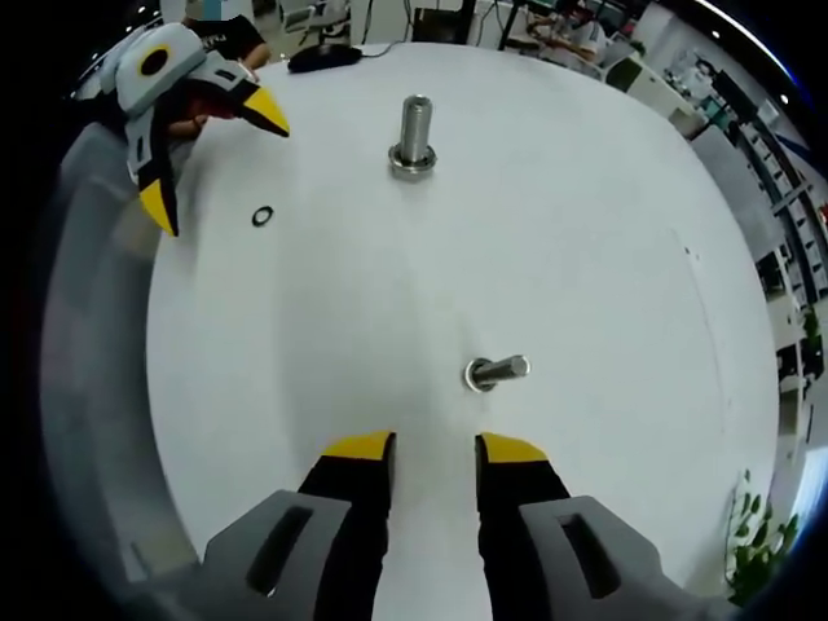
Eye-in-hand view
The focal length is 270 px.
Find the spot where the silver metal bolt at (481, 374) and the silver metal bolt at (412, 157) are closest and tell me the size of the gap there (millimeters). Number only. 132
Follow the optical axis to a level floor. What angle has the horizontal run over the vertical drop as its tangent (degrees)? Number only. 18
